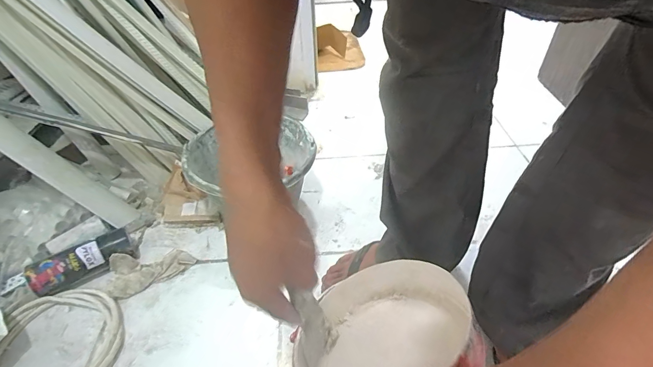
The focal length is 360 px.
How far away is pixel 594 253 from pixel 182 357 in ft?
1.943

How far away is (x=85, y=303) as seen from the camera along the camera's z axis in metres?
0.624

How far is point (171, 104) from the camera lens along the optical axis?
2.979 ft

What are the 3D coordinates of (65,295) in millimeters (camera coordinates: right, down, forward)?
(-462, 199, 634)

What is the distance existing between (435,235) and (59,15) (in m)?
0.824

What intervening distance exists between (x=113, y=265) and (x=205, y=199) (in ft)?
0.690

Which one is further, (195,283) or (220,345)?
(195,283)

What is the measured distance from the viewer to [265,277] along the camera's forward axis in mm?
261

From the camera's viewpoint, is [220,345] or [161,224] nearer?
[220,345]

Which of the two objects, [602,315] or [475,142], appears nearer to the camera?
[602,315]

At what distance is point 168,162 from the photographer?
84.7 centimetres

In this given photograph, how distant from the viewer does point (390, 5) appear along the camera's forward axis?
0.417 metres

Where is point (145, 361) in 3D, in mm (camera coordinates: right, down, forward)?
(-284, 280, 563)

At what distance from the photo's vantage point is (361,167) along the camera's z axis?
35.17 inches

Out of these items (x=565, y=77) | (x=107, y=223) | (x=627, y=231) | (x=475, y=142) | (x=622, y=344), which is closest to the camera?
(x=622, y=344)

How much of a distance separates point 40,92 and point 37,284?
1.425 ft

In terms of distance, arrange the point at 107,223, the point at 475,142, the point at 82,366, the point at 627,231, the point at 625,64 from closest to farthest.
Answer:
the point at 625,64
the point at 627,231
the point at 475,142
the point at 82,366
the point at 107,223

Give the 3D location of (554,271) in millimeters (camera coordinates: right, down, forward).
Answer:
(289, 111, 454)

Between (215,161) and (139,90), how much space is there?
0.940 ft

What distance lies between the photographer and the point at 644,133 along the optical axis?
32.6 centimetres

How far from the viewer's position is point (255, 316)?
2.003ft

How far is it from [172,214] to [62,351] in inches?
11.61

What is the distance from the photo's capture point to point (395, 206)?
0.571 meters
